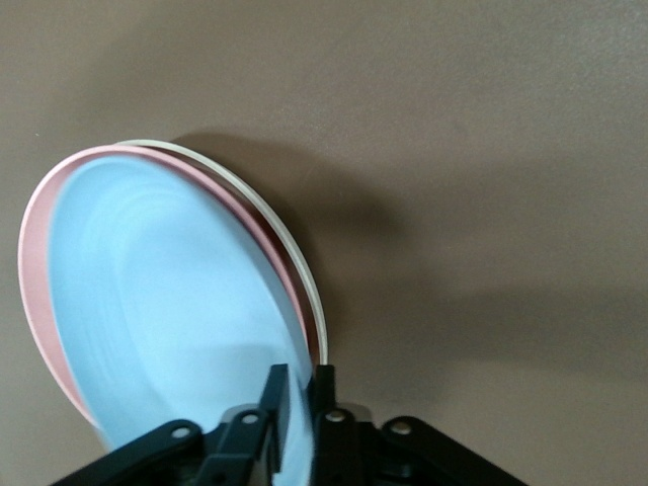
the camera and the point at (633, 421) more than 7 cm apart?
yes
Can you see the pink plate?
yes
